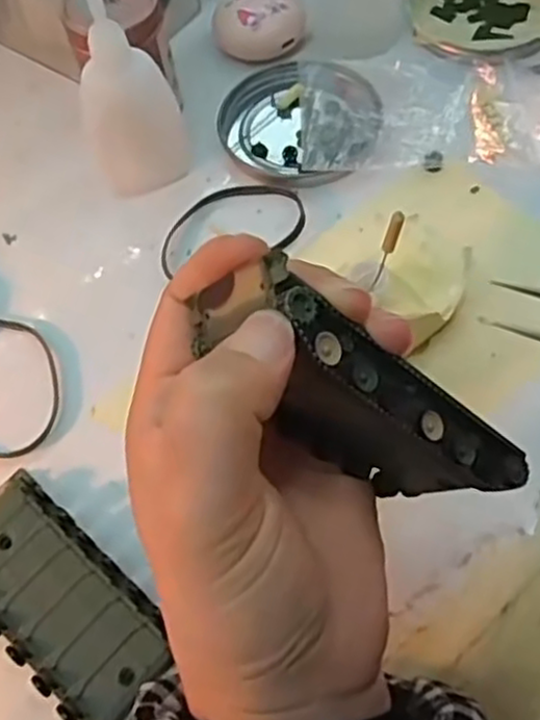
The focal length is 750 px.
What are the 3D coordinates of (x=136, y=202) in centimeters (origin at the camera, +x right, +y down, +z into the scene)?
(-6.4, -7.6, 35.9)

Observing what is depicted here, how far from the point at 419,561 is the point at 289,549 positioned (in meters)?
0.106

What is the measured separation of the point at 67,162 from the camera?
0.375 metres

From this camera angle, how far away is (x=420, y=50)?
0.389m

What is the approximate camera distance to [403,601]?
258 mm

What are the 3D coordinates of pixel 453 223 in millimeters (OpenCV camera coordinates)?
(81, -61, 329)

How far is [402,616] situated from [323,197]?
7.38 inches

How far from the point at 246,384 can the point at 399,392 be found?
5.6 cm

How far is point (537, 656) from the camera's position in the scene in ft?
0.807

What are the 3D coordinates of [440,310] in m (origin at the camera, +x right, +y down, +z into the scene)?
(0.062, -0.019, 0.274)

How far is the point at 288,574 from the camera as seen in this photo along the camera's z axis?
170 millimetres

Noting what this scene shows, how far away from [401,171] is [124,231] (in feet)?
0.433

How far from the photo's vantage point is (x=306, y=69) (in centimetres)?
38.5

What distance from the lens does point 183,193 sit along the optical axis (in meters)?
0.358

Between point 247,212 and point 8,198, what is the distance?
120 mm

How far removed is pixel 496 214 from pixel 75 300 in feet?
0.629

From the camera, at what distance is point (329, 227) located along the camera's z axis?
342 millimetres

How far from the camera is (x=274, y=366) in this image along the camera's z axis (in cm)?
16.6
